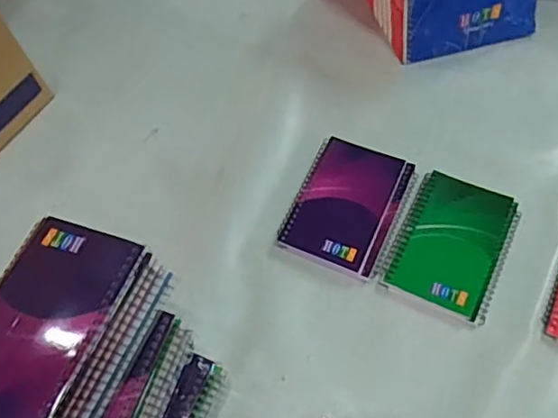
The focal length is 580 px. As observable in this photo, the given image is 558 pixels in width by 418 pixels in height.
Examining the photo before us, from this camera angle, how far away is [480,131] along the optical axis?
610 millimetres

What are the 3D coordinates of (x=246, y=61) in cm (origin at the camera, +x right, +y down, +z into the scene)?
(-4.0, -18.2, 71.9)

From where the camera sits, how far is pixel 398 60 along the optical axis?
2.248ft

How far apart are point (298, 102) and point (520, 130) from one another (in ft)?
0.786

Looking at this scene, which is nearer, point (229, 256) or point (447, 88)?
point (229, 256)

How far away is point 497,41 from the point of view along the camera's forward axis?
67.5cm

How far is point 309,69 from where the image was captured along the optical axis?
697 mm

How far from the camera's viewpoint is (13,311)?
1.233 ft

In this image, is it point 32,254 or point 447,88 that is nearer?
point 32,254

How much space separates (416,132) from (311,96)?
12.8 cm

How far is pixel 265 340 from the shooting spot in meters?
0.517

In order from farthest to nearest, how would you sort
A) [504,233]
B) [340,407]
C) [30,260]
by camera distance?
[504,233] > [340,407] > [30,260]

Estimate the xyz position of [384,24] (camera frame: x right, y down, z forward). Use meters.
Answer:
(0.123, -0.215, 0.679)

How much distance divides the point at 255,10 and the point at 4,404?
59.7cm

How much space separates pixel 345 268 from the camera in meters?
0.537

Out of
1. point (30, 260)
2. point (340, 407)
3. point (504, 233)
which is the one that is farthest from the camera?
point (504, 233)

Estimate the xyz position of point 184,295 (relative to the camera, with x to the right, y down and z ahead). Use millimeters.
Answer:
(-86, 79, 534)

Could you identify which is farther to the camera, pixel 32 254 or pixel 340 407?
pixel 340 407

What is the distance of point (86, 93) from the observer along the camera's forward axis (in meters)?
0.721

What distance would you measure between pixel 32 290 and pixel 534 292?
0.414 metres

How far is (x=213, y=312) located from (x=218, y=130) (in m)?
0.219

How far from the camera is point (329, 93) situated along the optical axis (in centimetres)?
66.8

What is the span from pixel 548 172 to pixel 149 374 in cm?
42.6
